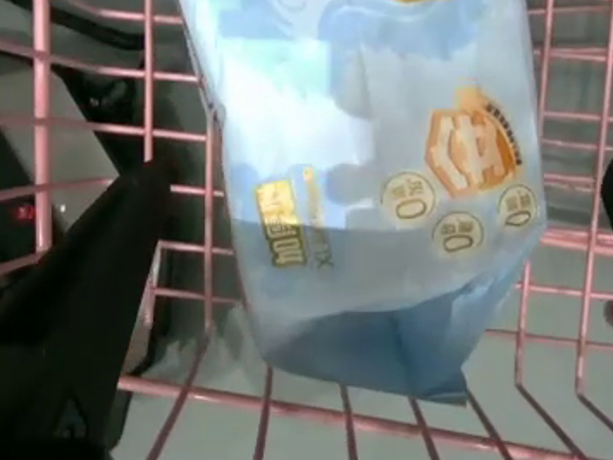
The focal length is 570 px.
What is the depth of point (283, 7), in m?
0.11
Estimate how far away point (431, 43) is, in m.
0.12
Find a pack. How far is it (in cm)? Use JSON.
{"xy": [376, 147], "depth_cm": 11.5}
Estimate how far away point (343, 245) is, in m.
0.12
